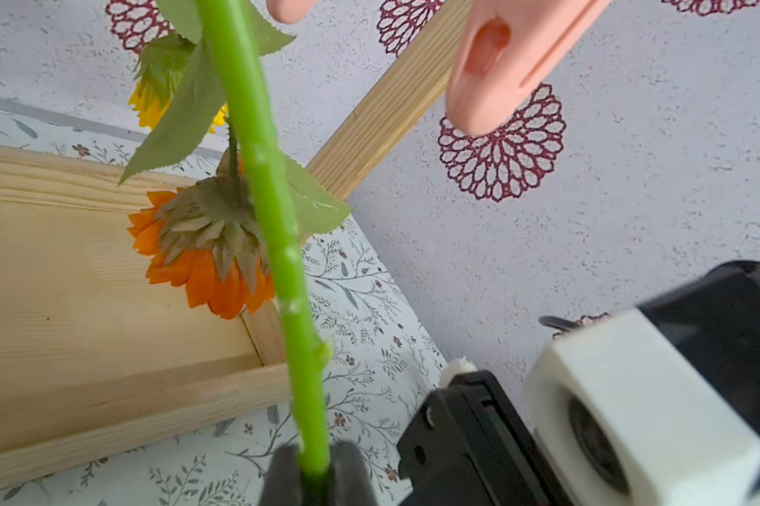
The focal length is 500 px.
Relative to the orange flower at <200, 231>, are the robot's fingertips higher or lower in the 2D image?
lower
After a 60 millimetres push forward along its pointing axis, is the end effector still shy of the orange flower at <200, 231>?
yes
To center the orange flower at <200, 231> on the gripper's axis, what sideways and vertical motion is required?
60 millimetres to the left, 38 millimetres down
